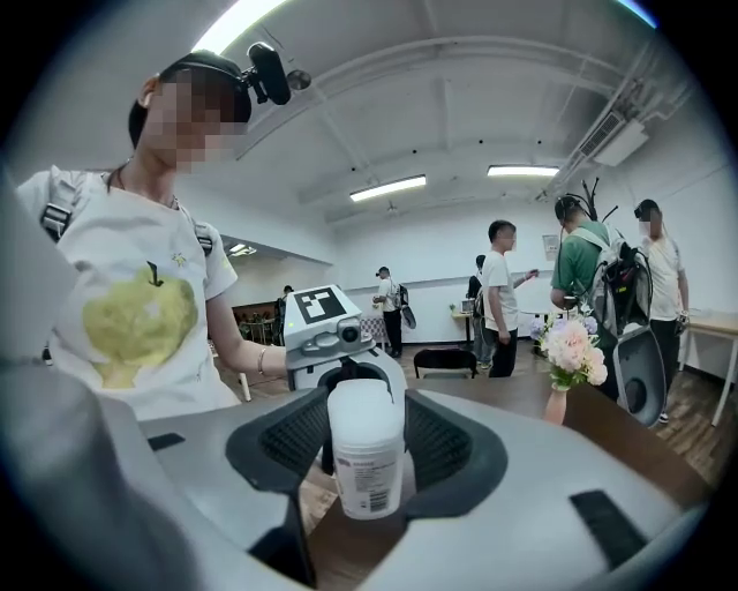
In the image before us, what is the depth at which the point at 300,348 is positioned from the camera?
0.18 m

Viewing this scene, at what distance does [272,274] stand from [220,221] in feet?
10.38

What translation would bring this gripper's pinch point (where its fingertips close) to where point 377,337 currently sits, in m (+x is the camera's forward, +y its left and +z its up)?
(3.204, -0.158, -0.645)

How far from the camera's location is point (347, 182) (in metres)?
2.75

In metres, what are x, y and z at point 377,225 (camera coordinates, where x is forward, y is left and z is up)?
(3.678, -0.174, 1.677)

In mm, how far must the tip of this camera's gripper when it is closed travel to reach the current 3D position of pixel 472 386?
722

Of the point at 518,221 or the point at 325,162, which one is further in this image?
the point at 518,221

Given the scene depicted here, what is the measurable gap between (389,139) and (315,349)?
9.405 feet

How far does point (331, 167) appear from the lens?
239.0 centimetres

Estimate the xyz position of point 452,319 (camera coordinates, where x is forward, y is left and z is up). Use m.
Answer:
(3.343, -1.683, -0.362)

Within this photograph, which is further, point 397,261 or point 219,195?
point 397,261

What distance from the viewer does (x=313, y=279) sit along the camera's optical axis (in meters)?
4.28

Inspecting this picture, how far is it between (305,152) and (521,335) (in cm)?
499.8

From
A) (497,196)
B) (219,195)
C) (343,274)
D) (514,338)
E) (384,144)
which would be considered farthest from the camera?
(343,274)

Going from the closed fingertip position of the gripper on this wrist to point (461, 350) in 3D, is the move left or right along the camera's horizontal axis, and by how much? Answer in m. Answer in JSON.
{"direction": "right", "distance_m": 0.593}

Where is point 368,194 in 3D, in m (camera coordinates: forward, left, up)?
(2.372, 0.020, 1.600)

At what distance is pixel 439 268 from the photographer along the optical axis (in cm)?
331.9

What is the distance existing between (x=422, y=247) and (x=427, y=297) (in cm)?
102.5

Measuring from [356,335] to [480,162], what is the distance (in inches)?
137.82

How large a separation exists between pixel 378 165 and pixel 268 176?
5.883 feet

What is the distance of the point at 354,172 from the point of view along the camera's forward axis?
2.52m

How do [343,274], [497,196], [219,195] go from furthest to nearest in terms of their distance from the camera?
[343,274] → [497,196] → [219,195]

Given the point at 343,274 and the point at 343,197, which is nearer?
the point at 343,197

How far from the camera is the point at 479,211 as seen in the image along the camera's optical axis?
291.3 centimetres

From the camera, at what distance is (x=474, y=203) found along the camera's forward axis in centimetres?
292.4

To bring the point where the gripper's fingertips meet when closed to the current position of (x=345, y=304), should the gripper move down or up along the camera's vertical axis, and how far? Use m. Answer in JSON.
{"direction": "up", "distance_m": 0.050}

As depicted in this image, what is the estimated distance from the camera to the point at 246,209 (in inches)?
76.38
